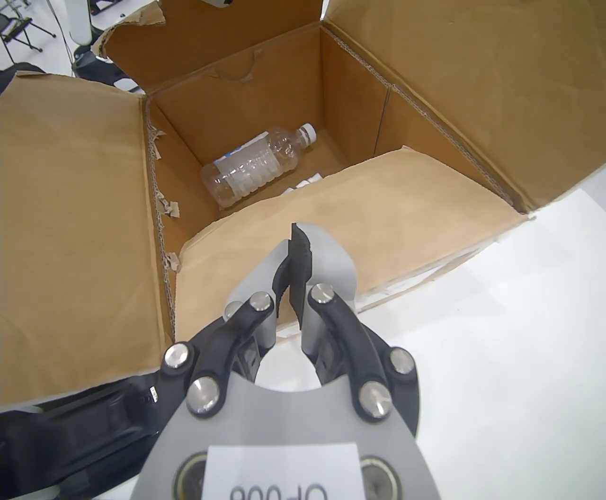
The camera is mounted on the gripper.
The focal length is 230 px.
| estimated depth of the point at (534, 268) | 0.252 metres. |
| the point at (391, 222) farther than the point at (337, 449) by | 0.104 metres. |
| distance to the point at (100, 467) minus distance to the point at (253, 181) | 0.197 metres. |
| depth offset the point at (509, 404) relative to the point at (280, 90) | -0.096 metres. |
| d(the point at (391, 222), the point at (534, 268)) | 0.250 metres. |
